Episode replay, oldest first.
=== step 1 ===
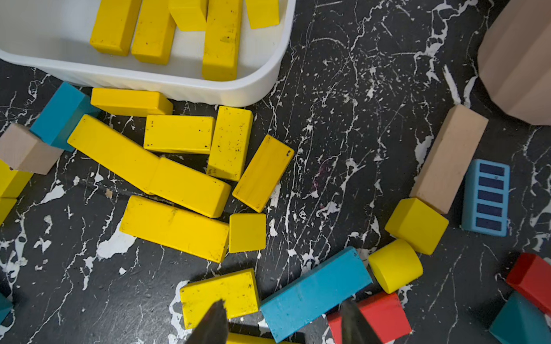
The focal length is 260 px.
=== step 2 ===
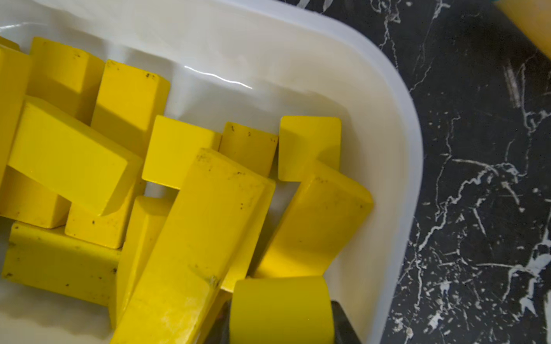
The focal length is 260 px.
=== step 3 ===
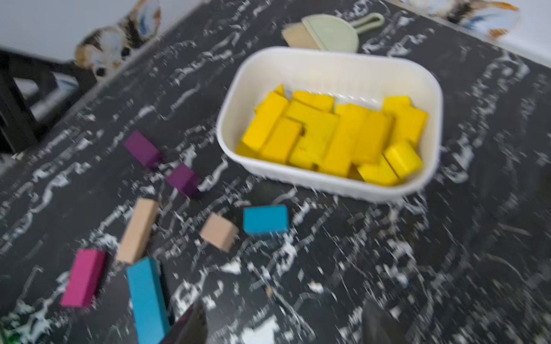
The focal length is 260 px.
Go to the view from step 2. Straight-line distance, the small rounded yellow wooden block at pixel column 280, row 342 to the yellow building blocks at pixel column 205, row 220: 4.9 cm.
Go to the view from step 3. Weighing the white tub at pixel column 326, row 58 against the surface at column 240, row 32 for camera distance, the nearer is the white tub at pixel column 326, row 58.
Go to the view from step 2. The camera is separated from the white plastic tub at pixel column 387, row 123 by 10.1 cm.
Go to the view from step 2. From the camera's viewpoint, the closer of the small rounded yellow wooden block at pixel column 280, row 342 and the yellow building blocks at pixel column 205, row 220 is the small rounded yellow wooden block.
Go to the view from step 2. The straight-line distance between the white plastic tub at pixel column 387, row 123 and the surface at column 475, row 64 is 10.8 cm.
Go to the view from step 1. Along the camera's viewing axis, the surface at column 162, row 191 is 21.7 cm out.
